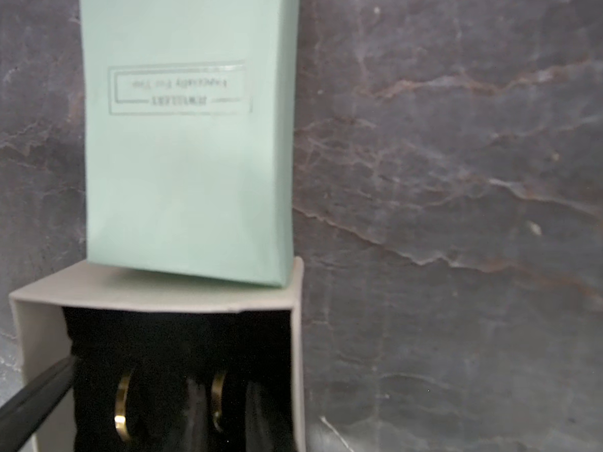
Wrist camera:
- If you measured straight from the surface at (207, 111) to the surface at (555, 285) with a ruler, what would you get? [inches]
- My estimate is 3.8 in.
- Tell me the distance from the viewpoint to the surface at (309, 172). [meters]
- Around 0.100 m.
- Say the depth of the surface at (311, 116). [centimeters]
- Approximately 9.7 cm.
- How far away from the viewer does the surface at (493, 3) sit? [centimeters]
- Close to 9.2 cm.
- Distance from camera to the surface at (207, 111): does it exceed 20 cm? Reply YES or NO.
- NO
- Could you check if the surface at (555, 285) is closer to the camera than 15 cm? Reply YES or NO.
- YES
